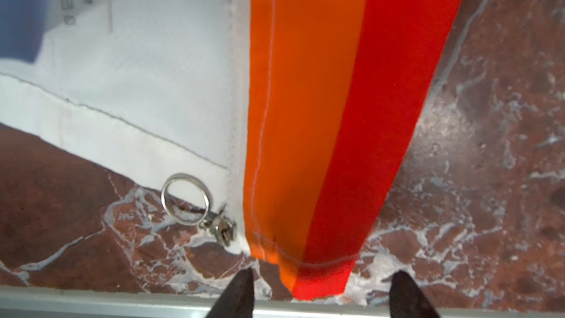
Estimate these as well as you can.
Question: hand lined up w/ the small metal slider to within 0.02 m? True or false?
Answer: False

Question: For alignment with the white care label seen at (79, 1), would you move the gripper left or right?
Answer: Should be left.

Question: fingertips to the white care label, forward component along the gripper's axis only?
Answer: About 0.041 m along the axis.

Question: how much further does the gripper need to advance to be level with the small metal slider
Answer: Roughly 0.033 m ahead of the tips.

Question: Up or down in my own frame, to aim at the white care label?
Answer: Up, in the image.

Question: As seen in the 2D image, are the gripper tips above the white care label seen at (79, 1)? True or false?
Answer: False.

